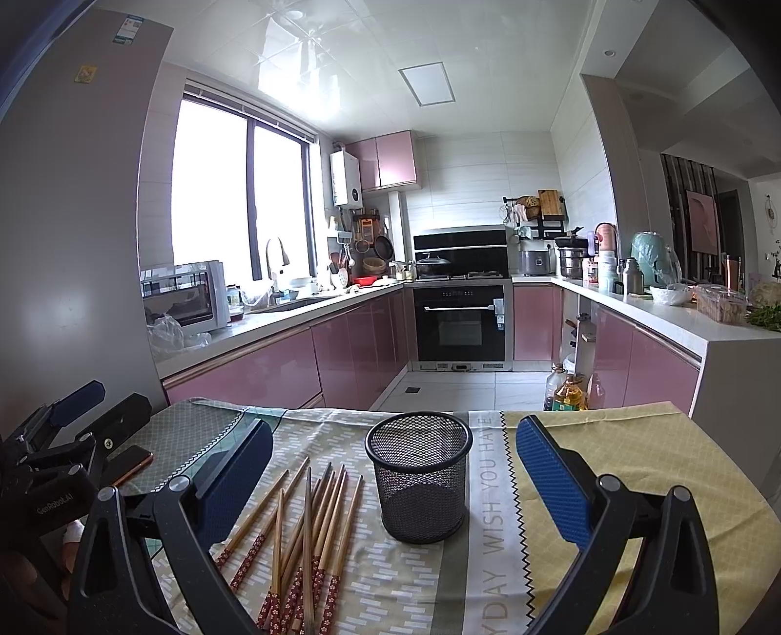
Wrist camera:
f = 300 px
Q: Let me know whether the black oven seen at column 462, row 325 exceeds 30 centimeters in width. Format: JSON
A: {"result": true}
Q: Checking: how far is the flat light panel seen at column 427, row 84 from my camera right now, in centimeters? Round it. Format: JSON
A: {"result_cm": 157}
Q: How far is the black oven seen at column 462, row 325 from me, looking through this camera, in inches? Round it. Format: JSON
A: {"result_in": 97}
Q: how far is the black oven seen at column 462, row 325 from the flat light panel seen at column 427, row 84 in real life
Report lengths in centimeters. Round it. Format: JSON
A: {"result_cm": 196}
